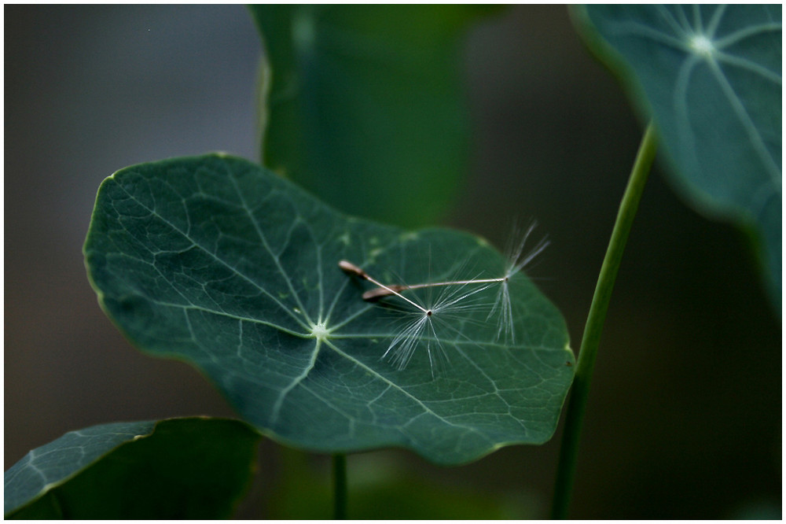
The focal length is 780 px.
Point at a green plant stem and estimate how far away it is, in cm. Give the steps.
Pixel: (598, 324)
Opposite edges: (554, 516), (648, 126)
Apparent size = √((648 − 554)² + (516 − 126)²) = 401 px
True size ≈ 3.3 cm
Distance from the camera = focal length × true size ÷ apparent size = 780 × 3.3 ÷ 401 = 6.4 cm
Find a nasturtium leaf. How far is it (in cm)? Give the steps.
Pixel: (313, 316)
Opposite edges: (93, 222), (560, 407)
Apparent size = √((560 − 93)² + (407 − 222)²) = 502 px
True size ≈ 4.5 cm
Distance from the camera = focal length × true size ÷ apparent size = 780 × 4.5 ÷ 502 = 7.0 cm
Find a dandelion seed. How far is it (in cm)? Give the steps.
Pixel: (503, 282)
Opposite edges: (363, 299), (547, 245)
Apparent size = √((547 − 363)² + (299 − 245)²) = 192 px
True size ≈ 1.9 cm
Distance from the camera = focal length × true size ÷ apparent size = 780 × 1.9 ÷ 192 = 7.7 cm
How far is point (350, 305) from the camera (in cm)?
7.5
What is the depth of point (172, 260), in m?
0.067
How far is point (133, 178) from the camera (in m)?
0.067
